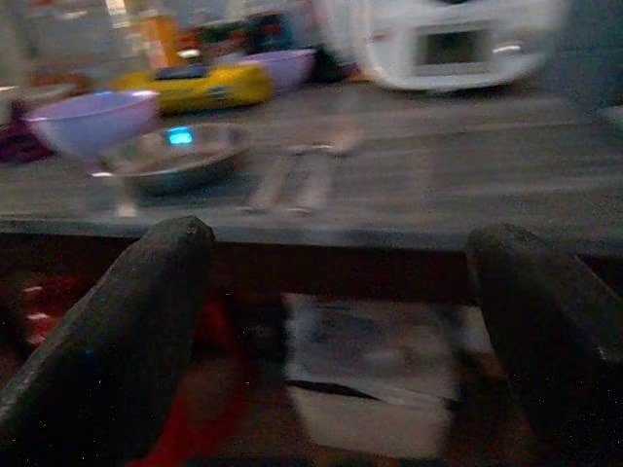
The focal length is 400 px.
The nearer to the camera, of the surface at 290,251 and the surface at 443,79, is the surface at 290,251.
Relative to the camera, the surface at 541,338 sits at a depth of 7.0 cm.
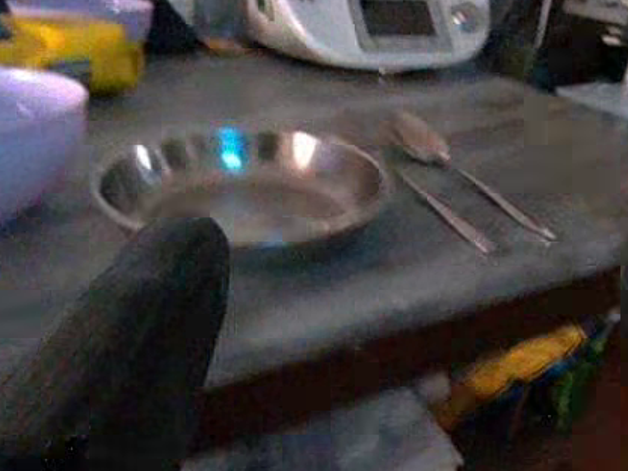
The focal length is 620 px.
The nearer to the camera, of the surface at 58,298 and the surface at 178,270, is the surface at 178,270.
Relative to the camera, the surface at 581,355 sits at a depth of 103.1 cm.
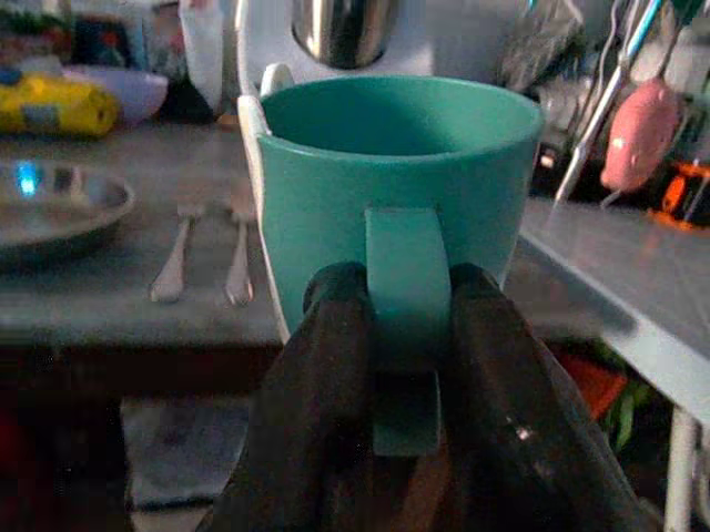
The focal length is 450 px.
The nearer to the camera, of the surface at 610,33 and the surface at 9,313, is the surface at 9,313.
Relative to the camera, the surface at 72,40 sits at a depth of 69.1 cm.
